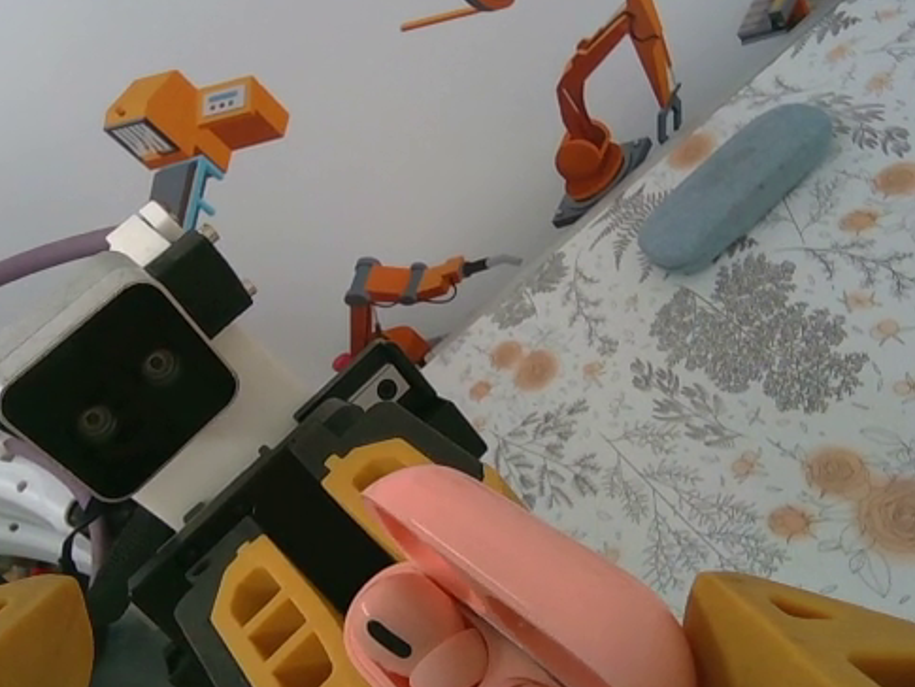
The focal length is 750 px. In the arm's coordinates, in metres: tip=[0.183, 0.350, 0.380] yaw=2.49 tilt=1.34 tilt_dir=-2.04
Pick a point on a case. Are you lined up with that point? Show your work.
Case: pixel (531, 614)
Where the gripper would land if lowered straight down: (492, 676)
Gap right in the image ~ 0.015 m
Gap up in the image ~ -0.002 m
Image right, in the arm's axes = (cos(yaw), sin(yaw)) = (cos(2.49), sin(2.49)) = (-0.795, 0.606)
Image up, in the arm's axes = (-sin(yaw), cos(yaw)) = (-0.606, -0.795)
Move = gap right * image right + gap up * image up = 0.015 * (-0.795, 0.606) + (-0.002) * (-0.606, -0.795) = (-0.011, 0.011) m
New position = tip + move = (0.183, 0.350) + (-0.011, 0.011) = (0.172, 0.361) m
Distance to move = sqrt((-0.011)**2 + 0.011**2) = 0.016 m
Lined up (within 0.02 m)? 0.016 < 0.02, so yes
